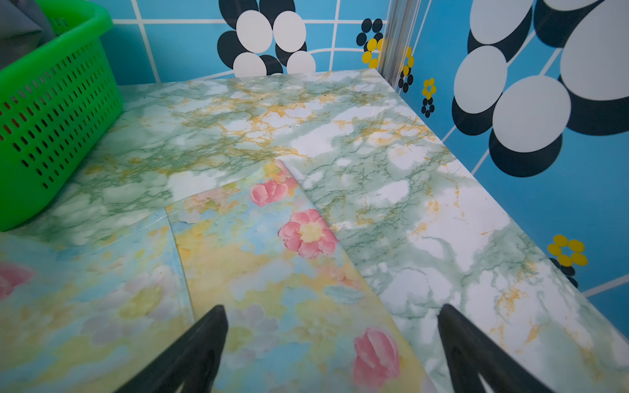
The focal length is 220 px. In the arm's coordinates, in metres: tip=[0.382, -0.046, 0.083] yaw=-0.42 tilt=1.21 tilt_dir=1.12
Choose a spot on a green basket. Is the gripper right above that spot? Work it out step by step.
Green basket: pixel (77, 97)
Spot straight below the gripper: (319, 350)
Error right in the image ≈ -0.254 m
Error up in the image ≈ 0.186 m
Image right, in the arm's axes = (cos(yaw), sin(yaw)) = (cos(-0.42), sin(-0.42)) = (0.913, -0.408)
Image up, in the arm's axes = (-sin(yaw), cos(yaw)) = (0.408, 0.913)
Move = error right × image right + error up × image up = -0.254 × (0.913, -0.408) + 0.186 × (0.408, 0.913) = (-0.156, 0.273) m
Target = tip + move = (0.382, -0.046) + (-0.156, 0.273) = (0.226, 0.227) m
Distance to move = √((-0.156)² + 0.273²) = 0.314 m
Lined up (within 0.02 m)? 0.314 ≥ 0.02, so no
